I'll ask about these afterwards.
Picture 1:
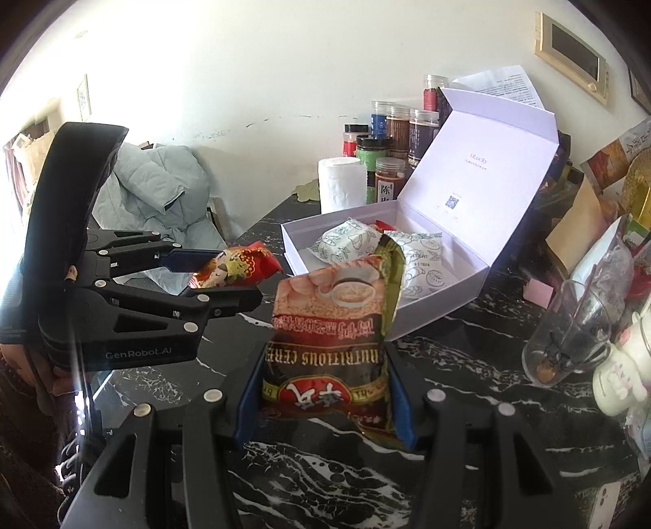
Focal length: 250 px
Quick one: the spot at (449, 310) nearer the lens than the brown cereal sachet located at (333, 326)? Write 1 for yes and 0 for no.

0

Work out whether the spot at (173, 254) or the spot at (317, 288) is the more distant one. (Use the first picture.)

spot at (173, 254)

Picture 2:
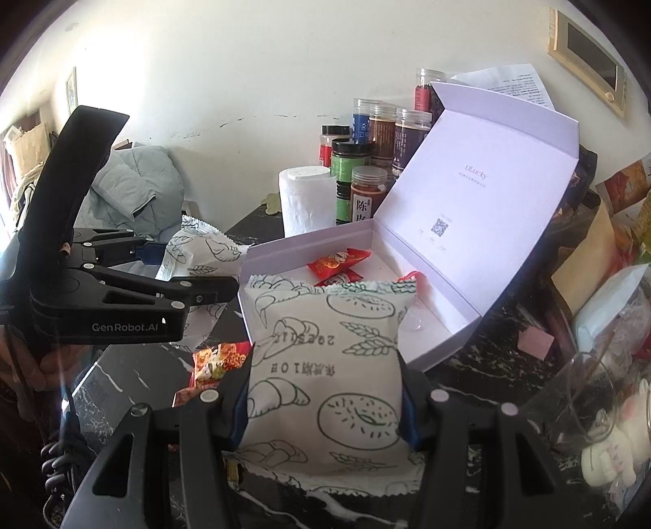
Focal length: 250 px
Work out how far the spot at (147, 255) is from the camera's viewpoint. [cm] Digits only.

16.2

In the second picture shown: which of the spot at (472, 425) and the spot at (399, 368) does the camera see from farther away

spot at (399, 368)

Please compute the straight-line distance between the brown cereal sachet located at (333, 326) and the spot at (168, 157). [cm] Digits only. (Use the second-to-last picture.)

97.6

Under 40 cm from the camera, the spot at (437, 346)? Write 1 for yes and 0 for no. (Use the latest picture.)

1

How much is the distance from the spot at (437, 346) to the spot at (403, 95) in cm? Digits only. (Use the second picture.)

47.3

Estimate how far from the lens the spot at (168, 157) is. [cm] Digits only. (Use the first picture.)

71.6

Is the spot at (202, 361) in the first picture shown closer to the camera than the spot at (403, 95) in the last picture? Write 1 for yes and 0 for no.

1

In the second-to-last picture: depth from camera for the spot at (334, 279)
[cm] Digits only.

11.0

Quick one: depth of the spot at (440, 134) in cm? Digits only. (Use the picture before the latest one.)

36.3

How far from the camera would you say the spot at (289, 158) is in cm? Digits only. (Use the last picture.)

57.9

